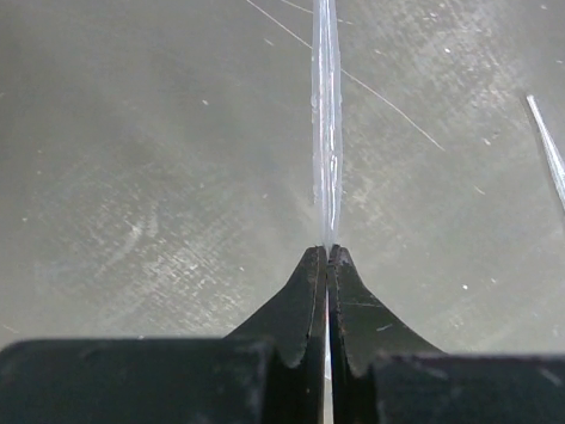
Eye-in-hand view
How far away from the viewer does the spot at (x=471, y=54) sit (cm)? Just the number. 19.9
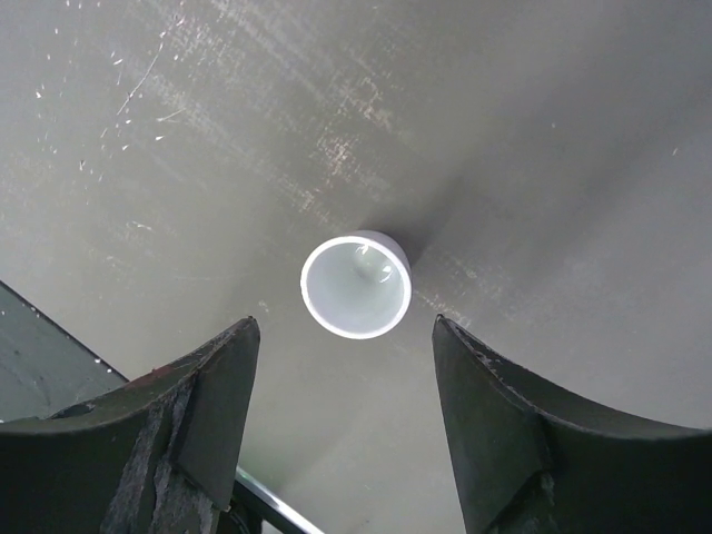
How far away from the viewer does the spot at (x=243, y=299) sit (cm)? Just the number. 24.1
